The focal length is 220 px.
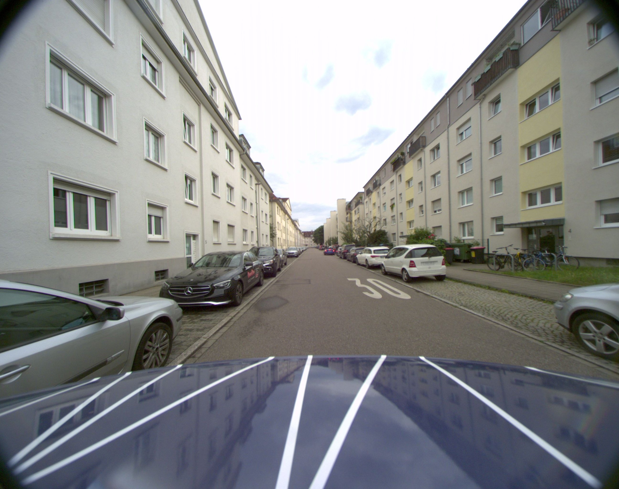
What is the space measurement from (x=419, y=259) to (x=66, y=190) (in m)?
11.5

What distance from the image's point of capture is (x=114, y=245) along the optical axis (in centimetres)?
678

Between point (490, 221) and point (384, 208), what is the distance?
2365 cm

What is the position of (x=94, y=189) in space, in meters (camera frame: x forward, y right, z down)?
(6.20, -6.18, -1.62)

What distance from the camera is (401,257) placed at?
360 inches

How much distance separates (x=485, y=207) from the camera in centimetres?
1611

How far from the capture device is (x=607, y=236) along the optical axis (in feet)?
31.3

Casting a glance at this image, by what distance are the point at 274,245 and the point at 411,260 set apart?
3356cm

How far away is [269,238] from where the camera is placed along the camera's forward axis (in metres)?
33.0

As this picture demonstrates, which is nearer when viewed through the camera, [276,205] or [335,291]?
[335,291]

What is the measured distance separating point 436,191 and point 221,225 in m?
20.9

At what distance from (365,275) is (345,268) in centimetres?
371

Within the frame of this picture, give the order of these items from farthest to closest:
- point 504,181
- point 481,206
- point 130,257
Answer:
point 481,206
point 504,181
point 130,257

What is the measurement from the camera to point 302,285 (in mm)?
9308

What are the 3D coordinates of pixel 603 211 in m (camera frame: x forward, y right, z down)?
(9.77, 13.15, -1.57)

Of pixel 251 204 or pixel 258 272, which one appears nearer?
pixel 258 272

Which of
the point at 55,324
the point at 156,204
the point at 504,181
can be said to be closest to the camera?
the point at 55,324

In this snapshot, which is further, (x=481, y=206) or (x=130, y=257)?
(x=481, y=206)

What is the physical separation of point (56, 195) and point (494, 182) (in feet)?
72.8

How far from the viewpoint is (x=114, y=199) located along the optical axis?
22.5ft

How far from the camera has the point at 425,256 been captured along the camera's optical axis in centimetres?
1034

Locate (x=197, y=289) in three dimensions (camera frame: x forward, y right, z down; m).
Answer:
(5.04, -2.63, 0.99)

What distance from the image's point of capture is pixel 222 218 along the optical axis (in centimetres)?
1508
